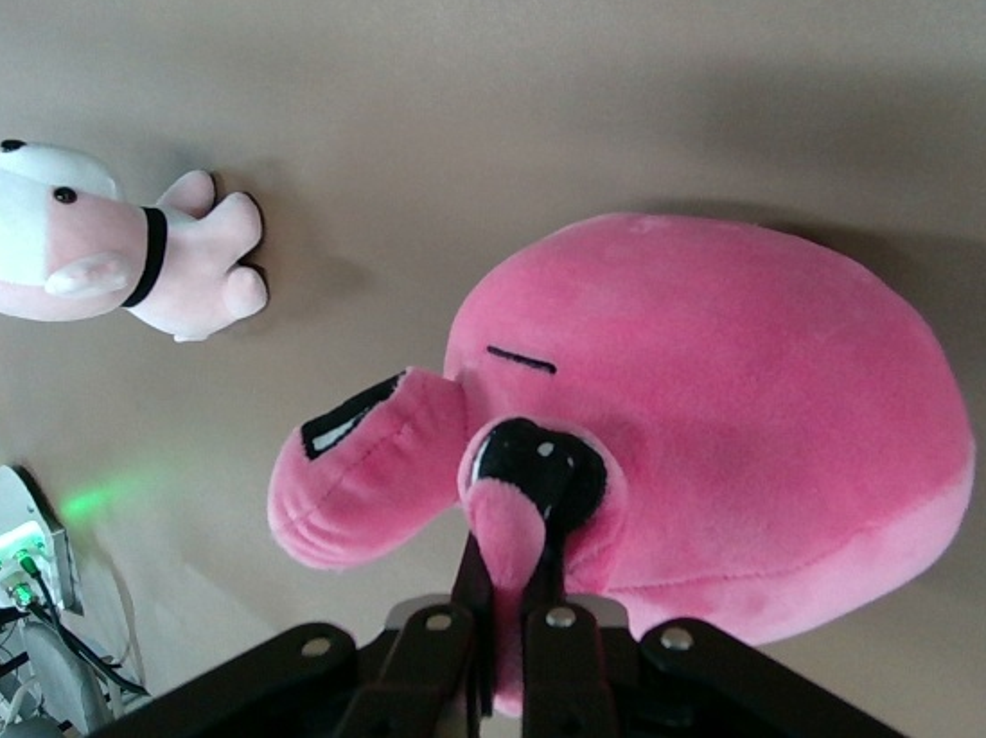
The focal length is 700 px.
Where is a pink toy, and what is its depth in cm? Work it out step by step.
Pixel: (764, 404)
Opposite edges: (282, 544), (942, 355)
Apparent size = sqrt((942 - 282)^2 + (544 - 355)^2) = 687 px
Real size: about 20.5 cm
Distance from the camera = focal length * real size / apparent size = 700 * 20.5 / 687 = 20.9 cm
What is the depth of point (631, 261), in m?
0.231
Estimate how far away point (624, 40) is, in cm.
32.1
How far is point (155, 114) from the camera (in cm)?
56.0
